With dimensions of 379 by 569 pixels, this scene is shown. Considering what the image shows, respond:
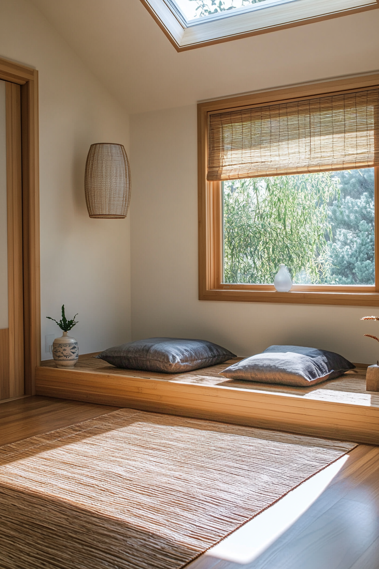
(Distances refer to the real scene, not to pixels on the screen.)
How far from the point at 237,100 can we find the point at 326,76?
686mm

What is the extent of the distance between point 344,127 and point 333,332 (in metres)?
1.42

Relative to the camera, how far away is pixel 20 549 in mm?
1652

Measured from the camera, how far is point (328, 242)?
3.89 m

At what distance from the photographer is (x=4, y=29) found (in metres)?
3.55

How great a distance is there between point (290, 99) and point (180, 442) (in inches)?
101

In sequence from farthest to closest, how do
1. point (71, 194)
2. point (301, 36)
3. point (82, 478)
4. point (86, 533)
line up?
point (71, 194)
point (301, 36)
point (82, 478)
point (86, 533)

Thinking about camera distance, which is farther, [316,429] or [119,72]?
[119,72]

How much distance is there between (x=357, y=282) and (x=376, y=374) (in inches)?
40.1

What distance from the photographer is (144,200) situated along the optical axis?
4.57m

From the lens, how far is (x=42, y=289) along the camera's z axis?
3.87 meters

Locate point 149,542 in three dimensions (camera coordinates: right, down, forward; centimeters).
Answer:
(-13, 81, 169)

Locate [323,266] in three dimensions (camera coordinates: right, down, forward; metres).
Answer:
(0.97, -0.13, 3.91)

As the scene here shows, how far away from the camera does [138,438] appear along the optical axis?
9.09ft

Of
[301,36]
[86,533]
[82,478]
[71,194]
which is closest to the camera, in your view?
[86,533]

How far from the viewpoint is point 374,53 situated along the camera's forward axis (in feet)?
11.4

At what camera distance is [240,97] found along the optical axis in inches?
161

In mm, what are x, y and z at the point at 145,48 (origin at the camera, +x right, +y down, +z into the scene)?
(-320, -1710, 3908)

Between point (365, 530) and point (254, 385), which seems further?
point (254, 385)

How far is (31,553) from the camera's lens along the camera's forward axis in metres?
1.63

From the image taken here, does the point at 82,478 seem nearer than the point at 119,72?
Yes

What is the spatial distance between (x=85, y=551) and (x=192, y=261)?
2.89 metres

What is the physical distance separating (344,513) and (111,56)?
3.51 meters
